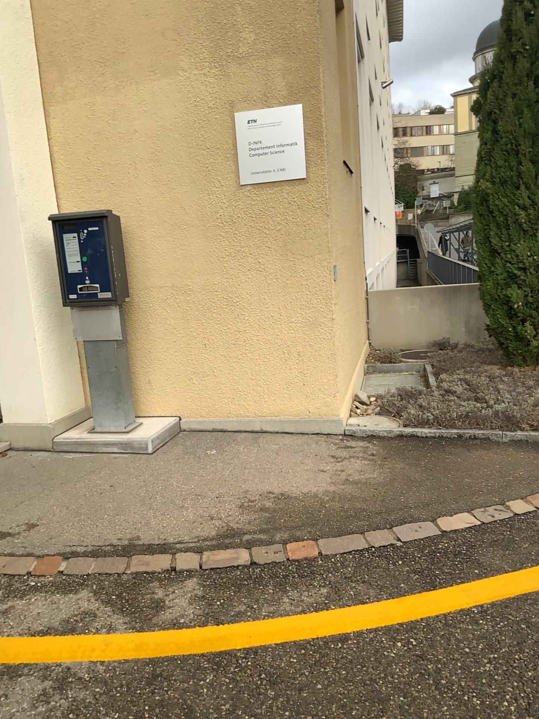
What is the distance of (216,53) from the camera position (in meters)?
4.34

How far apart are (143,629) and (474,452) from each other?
264cm

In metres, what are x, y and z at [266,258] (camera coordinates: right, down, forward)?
(-0.01, -0.71, 4.53)

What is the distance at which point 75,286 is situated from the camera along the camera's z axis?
4.42 metres

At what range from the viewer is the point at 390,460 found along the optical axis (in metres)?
4.10

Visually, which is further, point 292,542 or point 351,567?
point 292,542

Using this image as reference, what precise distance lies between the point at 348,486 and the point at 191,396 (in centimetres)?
166

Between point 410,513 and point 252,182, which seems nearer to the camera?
point 410,513

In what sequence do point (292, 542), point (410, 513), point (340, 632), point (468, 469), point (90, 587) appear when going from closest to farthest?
point (340, 632), point (90, 587), point (292, 542), point (410, 513), point (468, 469)

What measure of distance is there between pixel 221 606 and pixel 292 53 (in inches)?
143

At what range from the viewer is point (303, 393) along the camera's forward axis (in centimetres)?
468

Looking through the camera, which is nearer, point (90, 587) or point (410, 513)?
point (90, 587)

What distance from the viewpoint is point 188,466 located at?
4.17m

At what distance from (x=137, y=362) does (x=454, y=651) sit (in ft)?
11.0

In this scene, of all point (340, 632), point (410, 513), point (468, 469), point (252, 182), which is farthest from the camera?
point (252, 182)

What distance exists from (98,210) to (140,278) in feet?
2.01

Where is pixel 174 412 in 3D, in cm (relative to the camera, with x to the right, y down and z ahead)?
(-77, 50, 489)

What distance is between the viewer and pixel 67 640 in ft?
7.44

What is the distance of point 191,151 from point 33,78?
51.7 inches

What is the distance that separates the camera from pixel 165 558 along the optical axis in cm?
297

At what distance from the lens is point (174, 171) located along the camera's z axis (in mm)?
4555

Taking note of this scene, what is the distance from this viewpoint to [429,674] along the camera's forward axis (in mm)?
2129

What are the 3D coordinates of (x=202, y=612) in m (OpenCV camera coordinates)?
(-0.28, 1.10, 2.53)
